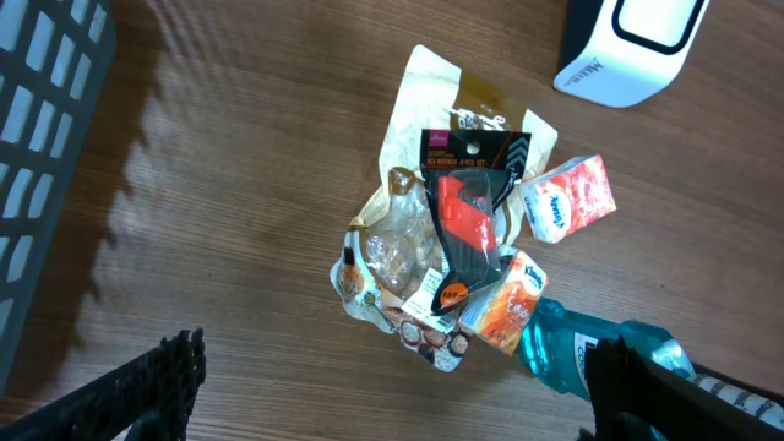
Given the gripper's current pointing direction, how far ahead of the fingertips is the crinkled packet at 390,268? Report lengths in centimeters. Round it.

18

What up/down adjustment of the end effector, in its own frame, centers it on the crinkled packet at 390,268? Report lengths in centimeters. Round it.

down by 9

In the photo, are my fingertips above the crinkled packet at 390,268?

no

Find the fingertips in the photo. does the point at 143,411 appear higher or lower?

lower

